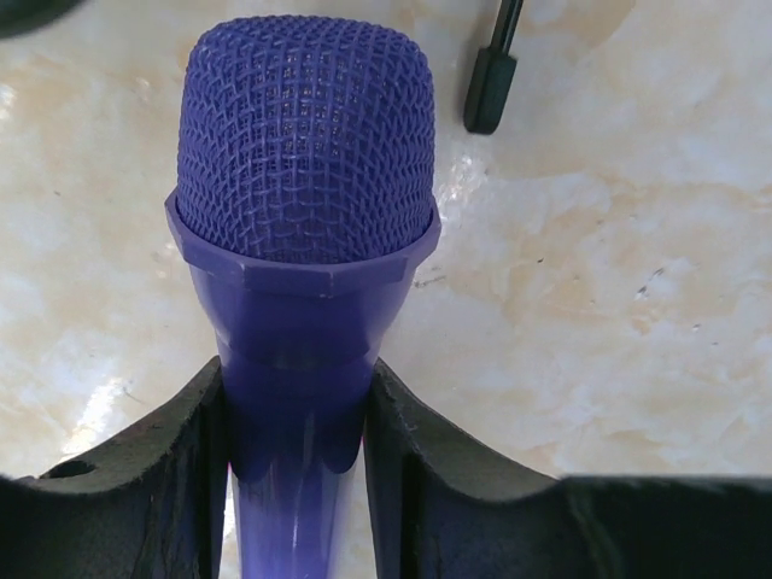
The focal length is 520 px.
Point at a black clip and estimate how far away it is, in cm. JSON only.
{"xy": [496, 65], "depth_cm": 13.7}
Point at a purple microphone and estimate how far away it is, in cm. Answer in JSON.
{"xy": [300, 208], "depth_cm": 7.9}
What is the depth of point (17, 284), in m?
0.18
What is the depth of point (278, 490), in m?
0.12
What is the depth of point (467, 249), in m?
0.17
